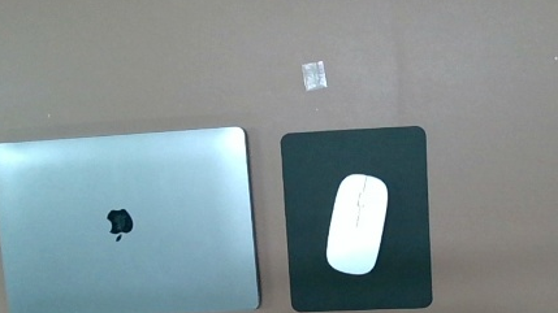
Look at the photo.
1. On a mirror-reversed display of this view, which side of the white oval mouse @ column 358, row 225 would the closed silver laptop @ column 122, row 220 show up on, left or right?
Right.
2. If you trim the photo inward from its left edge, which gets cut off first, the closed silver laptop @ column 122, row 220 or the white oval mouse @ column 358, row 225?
The closed silver laptop.
